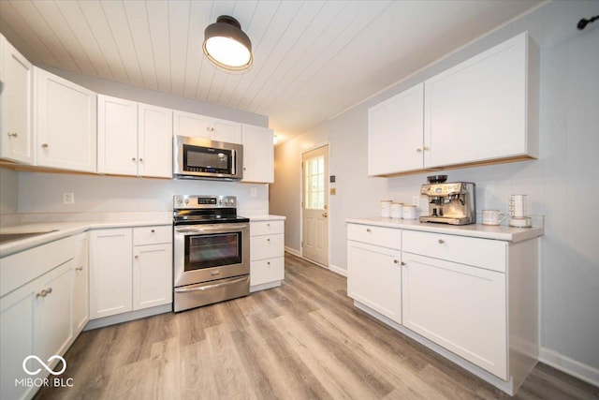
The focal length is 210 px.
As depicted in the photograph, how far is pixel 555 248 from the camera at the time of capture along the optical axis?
1482 millimetres

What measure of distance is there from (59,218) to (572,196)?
14.3ft

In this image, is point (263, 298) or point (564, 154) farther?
point (263, 298)

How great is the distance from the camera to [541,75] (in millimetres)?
1535

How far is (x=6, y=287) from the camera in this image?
97 centimetres

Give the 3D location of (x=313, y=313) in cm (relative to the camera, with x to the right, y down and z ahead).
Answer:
(14, 117, 218)

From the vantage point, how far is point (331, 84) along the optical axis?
2.57 meters

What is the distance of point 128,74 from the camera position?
7.72 ft

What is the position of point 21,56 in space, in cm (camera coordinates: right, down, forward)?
(-196, -101, 149)

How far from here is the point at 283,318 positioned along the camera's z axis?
2.09 metres

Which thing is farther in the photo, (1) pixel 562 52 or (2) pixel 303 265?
(2) pixel 303 265

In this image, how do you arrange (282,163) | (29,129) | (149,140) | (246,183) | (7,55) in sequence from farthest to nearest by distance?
1. (282,163)
2. (246,183)
3. (149,140)
4. (29,129)
5. (7,55)

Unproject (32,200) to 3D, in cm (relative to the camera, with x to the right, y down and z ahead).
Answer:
(-262, 0, 207)

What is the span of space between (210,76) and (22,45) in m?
1.56

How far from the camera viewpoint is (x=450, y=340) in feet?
4.81

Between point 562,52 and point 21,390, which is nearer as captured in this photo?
point 21,390

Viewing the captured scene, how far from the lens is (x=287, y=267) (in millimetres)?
3744

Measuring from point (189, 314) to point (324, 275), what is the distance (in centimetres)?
190

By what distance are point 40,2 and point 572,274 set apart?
13.5 ft

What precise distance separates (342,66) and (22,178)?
11.0 feet

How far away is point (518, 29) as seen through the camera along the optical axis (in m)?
1.63

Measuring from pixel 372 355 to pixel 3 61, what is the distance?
3155 mm

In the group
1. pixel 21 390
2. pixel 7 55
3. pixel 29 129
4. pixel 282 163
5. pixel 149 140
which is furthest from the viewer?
pixel 282 163
